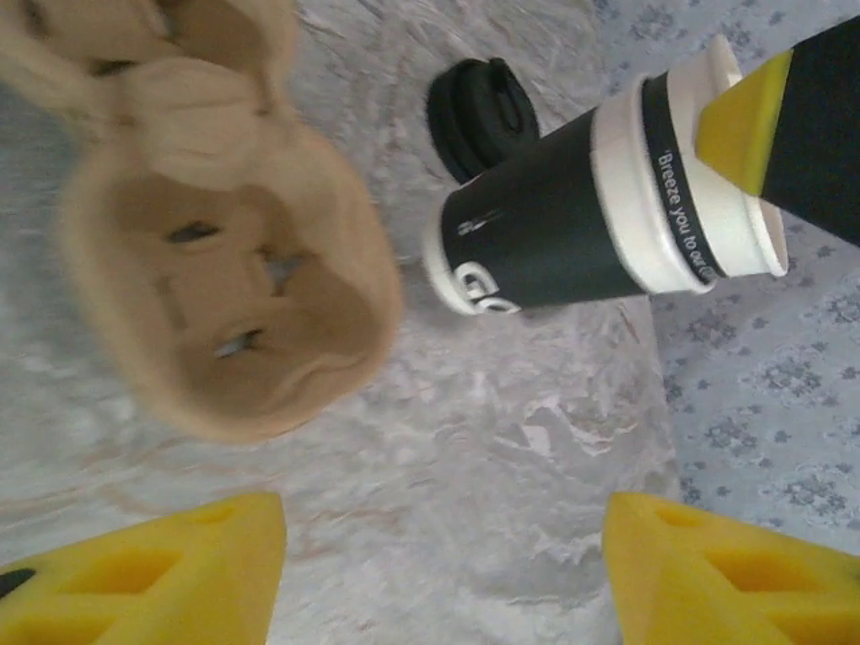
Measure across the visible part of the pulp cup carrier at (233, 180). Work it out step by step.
True span ≈ 9.8 cm
Edges: (60, 249), (329, 142)
Apparent span = √((329 - 60)² + (249 - 142)²) = 289 px
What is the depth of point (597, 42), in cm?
54.2
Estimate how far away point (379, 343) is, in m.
0.206
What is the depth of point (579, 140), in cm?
19.6
